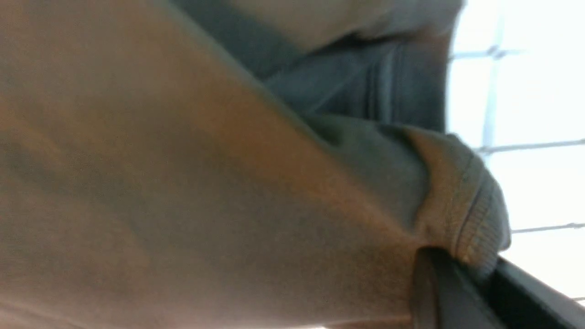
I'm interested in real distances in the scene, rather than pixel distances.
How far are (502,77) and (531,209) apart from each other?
0.061 metres

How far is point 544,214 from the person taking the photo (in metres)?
0.185

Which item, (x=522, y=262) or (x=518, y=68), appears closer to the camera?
(x=518, y=68)

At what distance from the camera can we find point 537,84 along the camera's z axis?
0.549 ft

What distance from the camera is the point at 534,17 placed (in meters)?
0.160

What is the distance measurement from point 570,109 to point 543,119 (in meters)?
0.012

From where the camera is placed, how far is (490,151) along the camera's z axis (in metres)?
0.174

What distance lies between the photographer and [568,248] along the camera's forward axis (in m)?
0.190

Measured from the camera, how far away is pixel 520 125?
172 mm

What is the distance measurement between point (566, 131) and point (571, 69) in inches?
1.00

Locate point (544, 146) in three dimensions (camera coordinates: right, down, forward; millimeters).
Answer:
(102, -11, 175)

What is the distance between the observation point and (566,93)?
16.9 centimetres

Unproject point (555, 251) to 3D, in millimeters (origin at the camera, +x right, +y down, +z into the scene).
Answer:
(116, 36, 189)

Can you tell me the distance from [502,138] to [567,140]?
0.029 meters

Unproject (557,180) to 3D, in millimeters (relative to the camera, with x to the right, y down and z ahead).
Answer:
(111, 4, 180)

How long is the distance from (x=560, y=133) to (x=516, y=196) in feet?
0.103

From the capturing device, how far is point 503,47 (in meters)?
0.162

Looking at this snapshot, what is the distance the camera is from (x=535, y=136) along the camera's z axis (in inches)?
6.85
